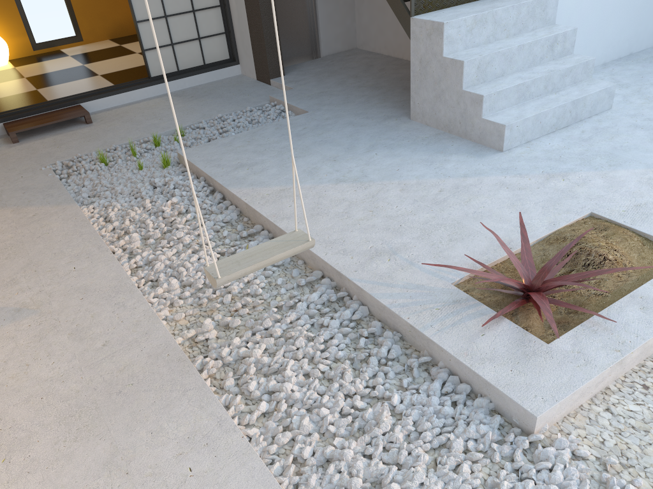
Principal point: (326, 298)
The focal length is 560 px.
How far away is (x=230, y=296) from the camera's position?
9.26ft

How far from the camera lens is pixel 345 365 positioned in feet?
7.67

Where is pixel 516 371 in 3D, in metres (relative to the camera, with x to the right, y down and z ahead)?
(0.71, 0.28, 2.11)

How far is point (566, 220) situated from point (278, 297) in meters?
1.56

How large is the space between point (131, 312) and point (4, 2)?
6443 mm

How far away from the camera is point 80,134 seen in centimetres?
500

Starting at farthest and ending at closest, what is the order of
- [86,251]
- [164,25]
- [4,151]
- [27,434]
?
1. [164,25]
2. [4,151]
3. [86,251]
4. [27,434]

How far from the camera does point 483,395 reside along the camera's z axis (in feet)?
7.03

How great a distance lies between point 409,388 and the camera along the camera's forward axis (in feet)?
7.26

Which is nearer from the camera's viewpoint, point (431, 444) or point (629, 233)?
point (431, 444)

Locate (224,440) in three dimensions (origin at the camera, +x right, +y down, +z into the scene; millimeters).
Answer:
(-372, 519, 2046)

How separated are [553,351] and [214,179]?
2.51 m

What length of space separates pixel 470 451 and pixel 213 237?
2045 mm

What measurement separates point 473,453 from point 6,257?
2.85 meters

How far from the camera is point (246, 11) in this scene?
555cm

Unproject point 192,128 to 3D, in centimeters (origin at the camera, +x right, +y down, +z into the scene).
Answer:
(-119, -150, 500)

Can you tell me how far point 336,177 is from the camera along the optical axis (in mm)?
3653

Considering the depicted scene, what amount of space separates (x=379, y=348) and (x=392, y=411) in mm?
368

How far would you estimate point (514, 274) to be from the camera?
266 cm

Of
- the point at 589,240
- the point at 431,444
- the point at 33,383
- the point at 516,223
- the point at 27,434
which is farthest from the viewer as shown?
the point at 516,223

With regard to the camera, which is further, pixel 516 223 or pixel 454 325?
pixel 516 223

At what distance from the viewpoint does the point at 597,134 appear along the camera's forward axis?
3.83 meters

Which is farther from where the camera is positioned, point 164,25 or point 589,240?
point 164,25
